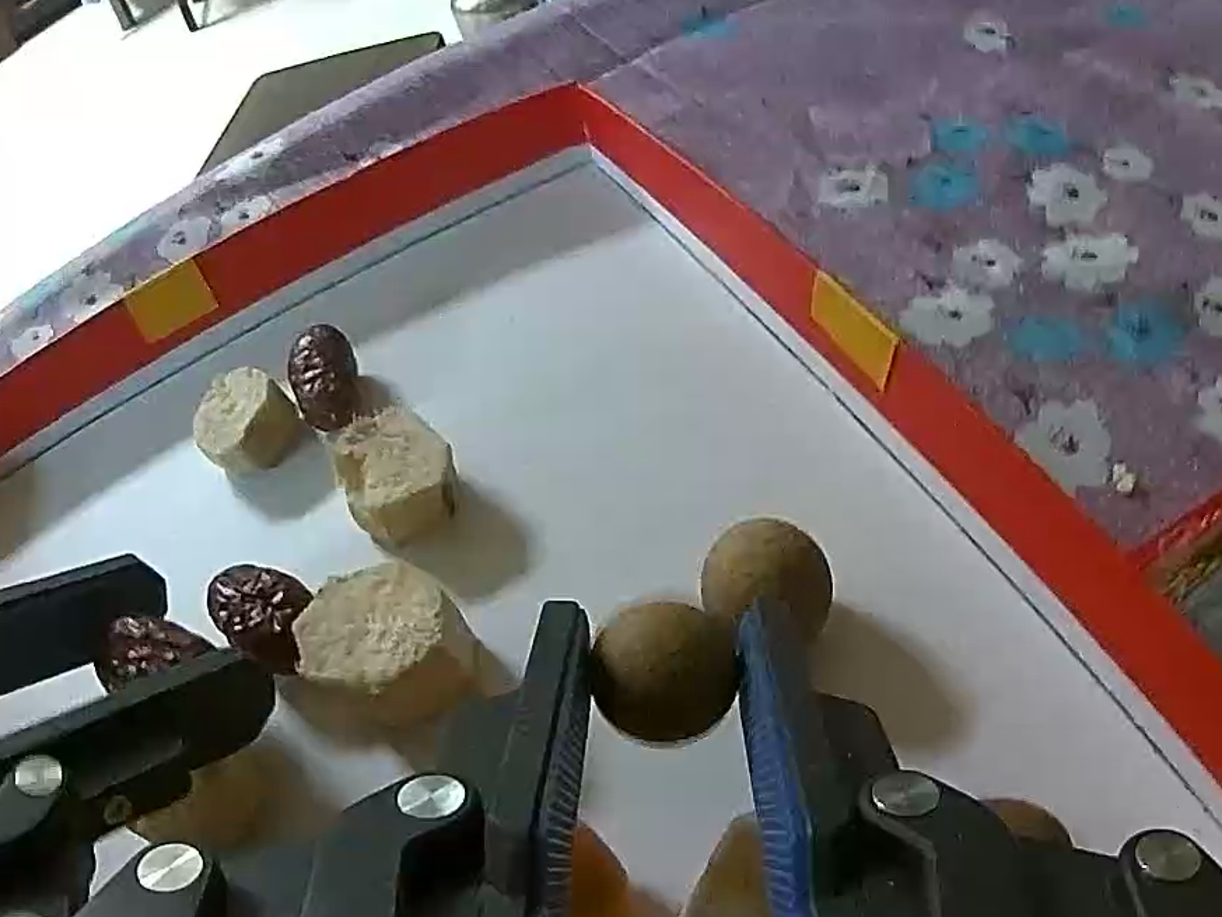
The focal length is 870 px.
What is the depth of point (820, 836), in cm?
7.1
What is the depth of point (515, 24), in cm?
30.3
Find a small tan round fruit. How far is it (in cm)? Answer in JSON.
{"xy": [659, 665], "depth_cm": 10.8}
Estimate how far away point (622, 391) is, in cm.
19.1
